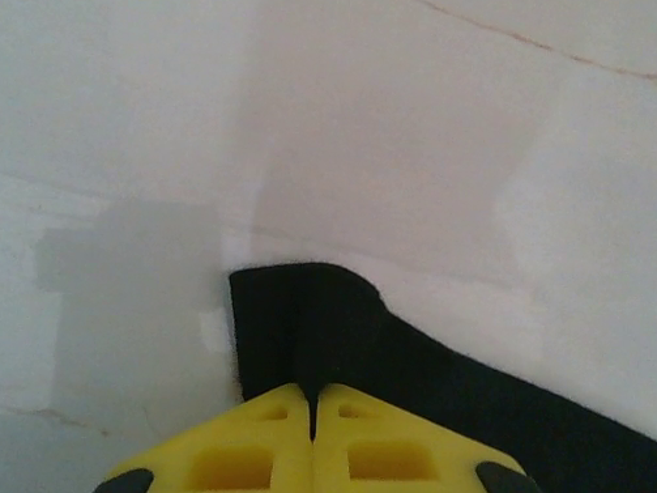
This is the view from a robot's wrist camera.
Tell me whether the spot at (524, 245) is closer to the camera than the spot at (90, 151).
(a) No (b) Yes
a
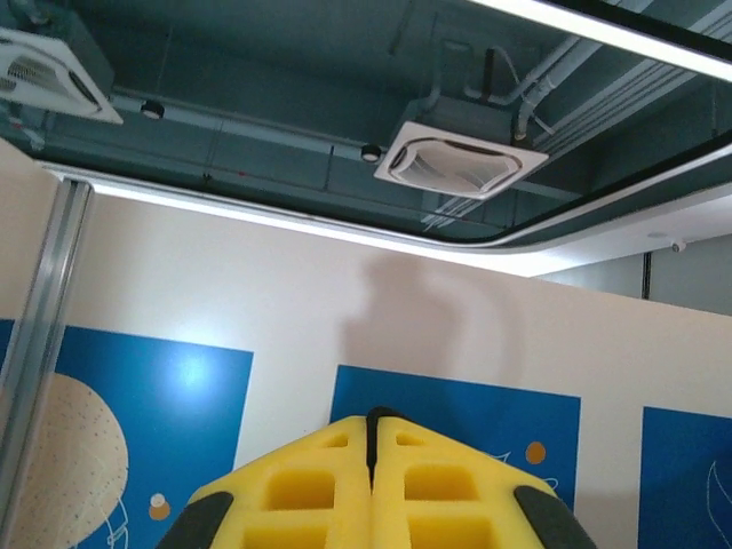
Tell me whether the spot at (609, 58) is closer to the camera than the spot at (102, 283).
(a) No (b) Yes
a
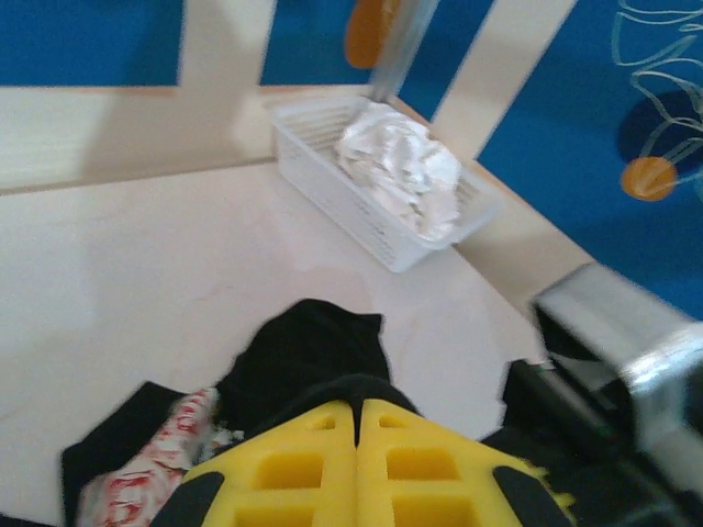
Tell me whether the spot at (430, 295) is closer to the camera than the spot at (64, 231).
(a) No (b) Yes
a
